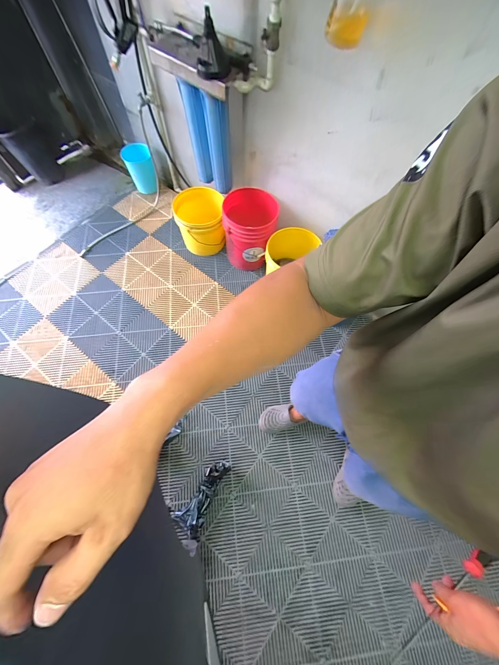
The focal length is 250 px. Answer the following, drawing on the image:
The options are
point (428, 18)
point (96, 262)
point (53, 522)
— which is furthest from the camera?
point (96, 262)

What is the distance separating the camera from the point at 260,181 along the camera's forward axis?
134.0cm

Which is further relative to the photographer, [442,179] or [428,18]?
[428,18]

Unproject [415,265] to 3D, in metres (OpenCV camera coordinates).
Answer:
(0.131, -0.053, 0.199)

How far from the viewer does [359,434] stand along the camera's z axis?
1.225 feet

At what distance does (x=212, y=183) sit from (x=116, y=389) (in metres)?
1.310

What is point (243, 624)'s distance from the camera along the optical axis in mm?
974

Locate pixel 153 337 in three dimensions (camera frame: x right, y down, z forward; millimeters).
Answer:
(-539, 24, 1431)

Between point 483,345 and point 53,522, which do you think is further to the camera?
point 483,345

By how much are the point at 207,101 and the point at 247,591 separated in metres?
2.048

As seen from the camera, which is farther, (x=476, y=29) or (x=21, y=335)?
(x=21, y=335)

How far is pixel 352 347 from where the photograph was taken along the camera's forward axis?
0.379 meters

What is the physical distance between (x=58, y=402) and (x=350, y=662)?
1.462m

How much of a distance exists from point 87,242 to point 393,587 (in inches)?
96.52

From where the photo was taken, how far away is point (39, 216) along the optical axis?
80.85 inches

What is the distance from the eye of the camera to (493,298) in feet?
0.563

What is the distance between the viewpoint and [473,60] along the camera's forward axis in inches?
27.05

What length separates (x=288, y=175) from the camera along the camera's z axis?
1245mm

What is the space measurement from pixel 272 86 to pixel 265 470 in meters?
1.615

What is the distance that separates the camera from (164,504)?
110.8 centimetres

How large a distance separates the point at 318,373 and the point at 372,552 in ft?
3.224

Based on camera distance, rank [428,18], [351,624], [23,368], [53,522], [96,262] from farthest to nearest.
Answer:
[96,262] > [23,368] > [351,624] > [428,18] > [53,522]

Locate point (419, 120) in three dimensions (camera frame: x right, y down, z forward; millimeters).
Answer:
(559, -697, 830)
